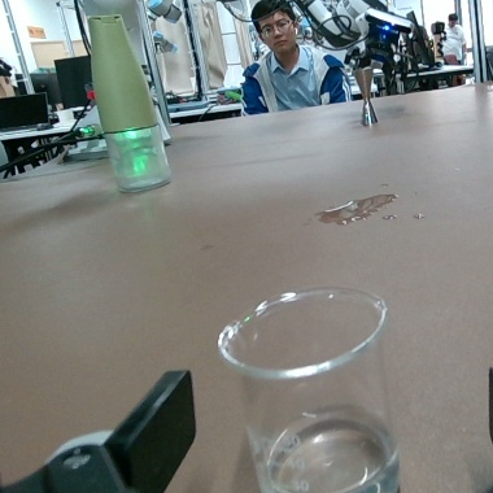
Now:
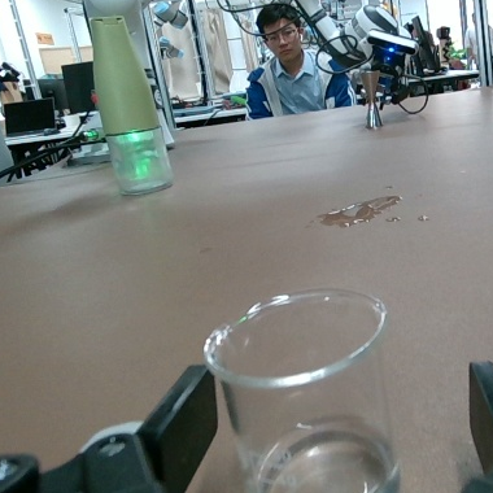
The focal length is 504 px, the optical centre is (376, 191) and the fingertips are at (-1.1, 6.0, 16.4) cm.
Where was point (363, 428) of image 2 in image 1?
[364, 417]
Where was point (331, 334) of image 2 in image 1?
[334, 329]
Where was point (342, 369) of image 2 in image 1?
[345, 362]
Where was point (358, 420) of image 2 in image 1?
[360, 410]
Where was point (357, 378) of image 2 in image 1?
[358, 370]
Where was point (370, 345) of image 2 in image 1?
[371, 340]
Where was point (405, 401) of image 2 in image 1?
[402, 392]
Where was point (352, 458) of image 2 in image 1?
[354, 445]
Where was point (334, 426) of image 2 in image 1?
[337, 415]
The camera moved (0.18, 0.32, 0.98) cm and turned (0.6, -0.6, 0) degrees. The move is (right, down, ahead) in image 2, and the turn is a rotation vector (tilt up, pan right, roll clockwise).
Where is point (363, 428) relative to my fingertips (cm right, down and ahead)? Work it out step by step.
Match in image 1: (364, 417)
Lens distortion: small
Corrected for the turn = (364, 417) rotated by (-0.6, 0.6, 0) degrees = (369, 423)
Parallax in x = 369 - 363 = 6 px, too small to triangulate
Depth by eye ≈ 16.7 cm
Right of the camera = (x - centre x) * depth / focal length = (363 - 376) * 16.7 / 504 = -0.4 cm
Down from the camera = (y - centre y) * depth / focal length = (428 - 191) * 16.7 / 504 = 7.9 cm
Offset = (right, down, depth) - fingertips = (-0.4, 7.9, 16.7) - (-1.1, 6.0, 16.4) = (0.7, 1.9, 0.3) cm
Between the fingers? no
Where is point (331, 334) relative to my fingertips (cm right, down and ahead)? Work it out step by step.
Match in image 1: (334, 329)
Lens distortion: small
Corrected for the turn = (334, 329) rotated by (-0.6, 0.6, 0) degrees = (339, 335)
Parallax in x = 339 - 331 = 8 px, too small to triangulate
Depth by eye ≈ 18.5 cm
Right of the camera = (x - centre x) * depth / focal length = (331 - 376) * 18.5 / 504 = -1.7 cm
Down from the camera = (y - centre y) * depth / focal length = (334 - 191) * 18.5 / 504 = 5.2 cm
Offset = (right, down, depth) - fingertips = (-1.7, 5.2, 18.5) - (-1.1, 6.0, 16.4) = (-0.6, -0.8, 2.1) cm
Between the fingers? no
